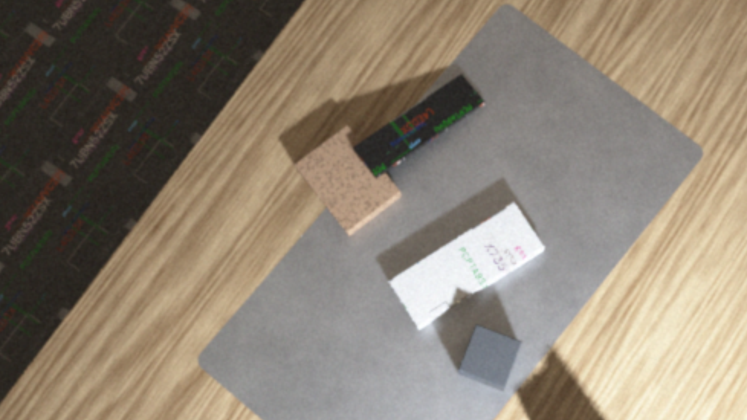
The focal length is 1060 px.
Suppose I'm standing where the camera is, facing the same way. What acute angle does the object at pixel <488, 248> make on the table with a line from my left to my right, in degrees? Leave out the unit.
32
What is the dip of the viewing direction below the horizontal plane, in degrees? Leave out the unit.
75
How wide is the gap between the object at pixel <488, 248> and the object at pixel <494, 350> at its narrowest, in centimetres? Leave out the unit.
3.4
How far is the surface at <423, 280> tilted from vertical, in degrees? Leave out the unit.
90
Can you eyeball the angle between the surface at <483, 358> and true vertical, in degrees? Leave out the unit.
90
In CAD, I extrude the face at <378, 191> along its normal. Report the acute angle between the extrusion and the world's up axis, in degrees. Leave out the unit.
0
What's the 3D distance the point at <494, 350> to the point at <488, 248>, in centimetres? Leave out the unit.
12.0
